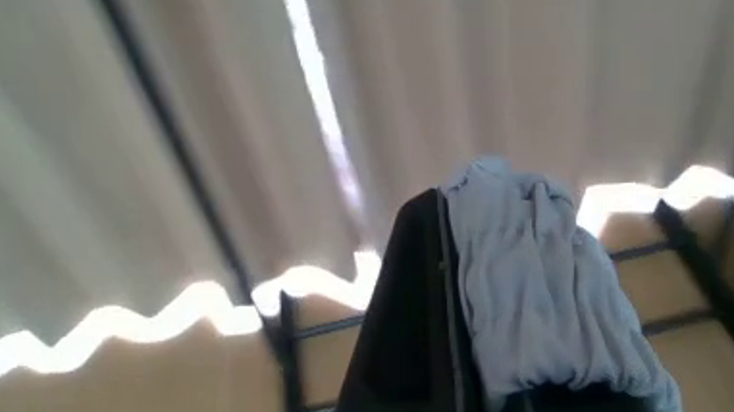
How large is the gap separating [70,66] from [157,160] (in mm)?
177

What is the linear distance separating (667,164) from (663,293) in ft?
0.821

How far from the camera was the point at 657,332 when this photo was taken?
3.384 feet

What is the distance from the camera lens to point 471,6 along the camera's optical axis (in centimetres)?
91.1

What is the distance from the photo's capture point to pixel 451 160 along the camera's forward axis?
109.3 cm

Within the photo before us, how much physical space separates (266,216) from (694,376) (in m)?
0.769

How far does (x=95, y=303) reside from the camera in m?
1.227

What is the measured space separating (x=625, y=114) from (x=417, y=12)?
17.02 inches

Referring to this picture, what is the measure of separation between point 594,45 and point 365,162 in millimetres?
405

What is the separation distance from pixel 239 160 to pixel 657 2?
69.7 cm

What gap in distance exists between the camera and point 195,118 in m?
0.974

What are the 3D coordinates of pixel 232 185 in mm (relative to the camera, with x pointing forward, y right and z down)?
(1079, -223, -33)

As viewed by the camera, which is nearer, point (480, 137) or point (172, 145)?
point (172, 145)

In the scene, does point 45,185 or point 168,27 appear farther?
point 45,185

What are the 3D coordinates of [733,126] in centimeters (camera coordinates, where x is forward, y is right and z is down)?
(111.6, 66.8, -14.7)

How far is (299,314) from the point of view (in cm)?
122.1

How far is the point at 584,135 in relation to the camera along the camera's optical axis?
42.84 inches

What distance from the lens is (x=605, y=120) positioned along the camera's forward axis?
3.575 feet

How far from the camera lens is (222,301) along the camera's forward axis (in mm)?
1229

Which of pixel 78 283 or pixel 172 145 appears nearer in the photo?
pixel 172 145

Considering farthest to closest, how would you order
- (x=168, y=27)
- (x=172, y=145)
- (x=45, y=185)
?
(x=45, y=185) > (x=168, y=27) > (x=172, y=145)

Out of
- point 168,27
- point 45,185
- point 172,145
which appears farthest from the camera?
point 45,185

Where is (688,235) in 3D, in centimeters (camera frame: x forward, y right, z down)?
(113.7, 59.9, 5.5)
